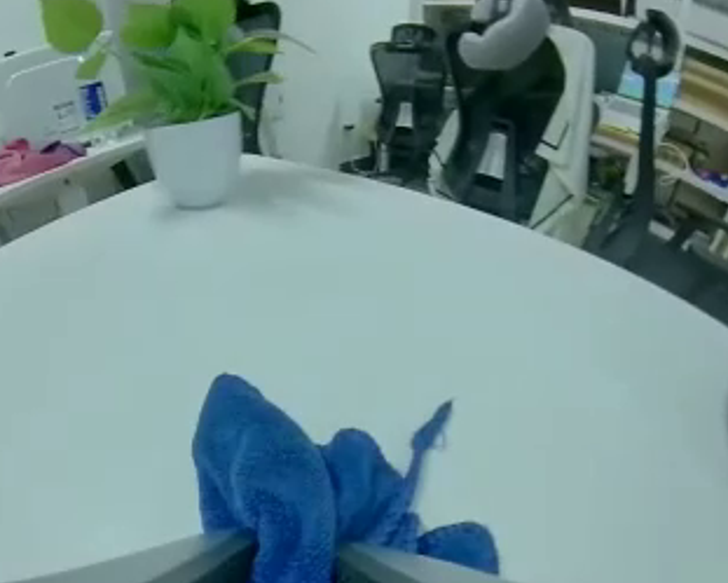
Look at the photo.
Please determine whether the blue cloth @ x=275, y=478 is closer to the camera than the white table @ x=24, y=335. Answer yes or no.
Yes.

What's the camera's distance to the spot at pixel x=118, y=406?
0.137 m.

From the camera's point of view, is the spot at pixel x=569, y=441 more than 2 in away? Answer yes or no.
Yes.

